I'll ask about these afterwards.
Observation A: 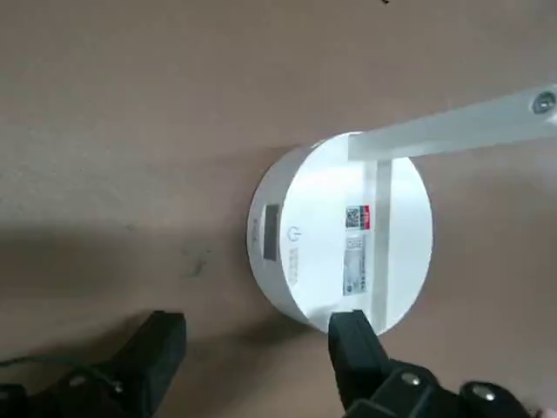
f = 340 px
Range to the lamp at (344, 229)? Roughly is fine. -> about 183 mm
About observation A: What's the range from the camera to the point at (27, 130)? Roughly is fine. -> about 140 mm
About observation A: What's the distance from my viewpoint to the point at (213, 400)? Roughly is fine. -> about 181 mm
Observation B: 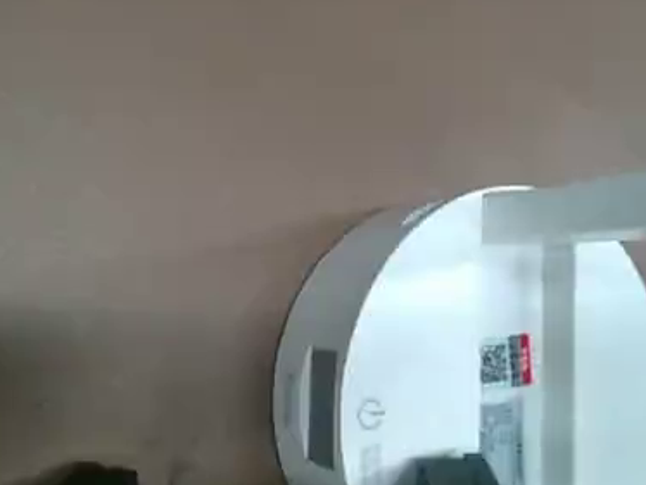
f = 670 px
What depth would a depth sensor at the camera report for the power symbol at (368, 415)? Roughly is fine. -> about 152 mm
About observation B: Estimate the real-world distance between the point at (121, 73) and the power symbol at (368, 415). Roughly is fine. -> about 104 mm
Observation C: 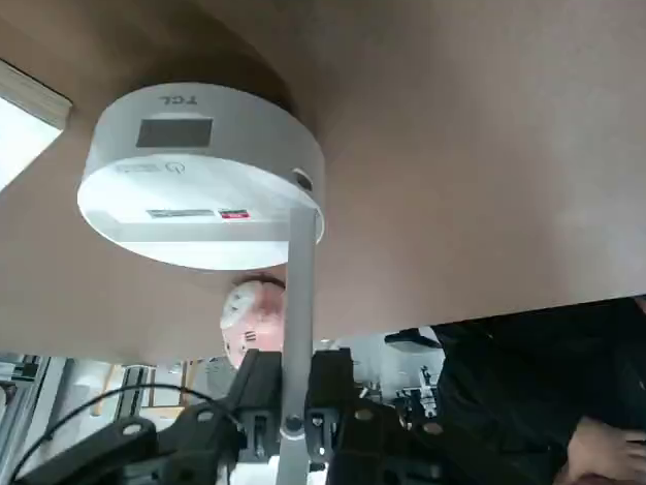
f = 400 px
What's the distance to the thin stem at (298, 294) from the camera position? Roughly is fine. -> about 160 mm
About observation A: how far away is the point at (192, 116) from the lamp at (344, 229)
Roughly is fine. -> about 100 mm
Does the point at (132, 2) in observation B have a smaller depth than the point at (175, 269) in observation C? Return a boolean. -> true
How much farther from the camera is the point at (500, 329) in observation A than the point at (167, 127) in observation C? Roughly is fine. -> 177 mm
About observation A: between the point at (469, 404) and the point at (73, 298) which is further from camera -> the point at (73, 298)
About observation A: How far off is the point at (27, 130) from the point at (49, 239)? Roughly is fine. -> about 47 mm
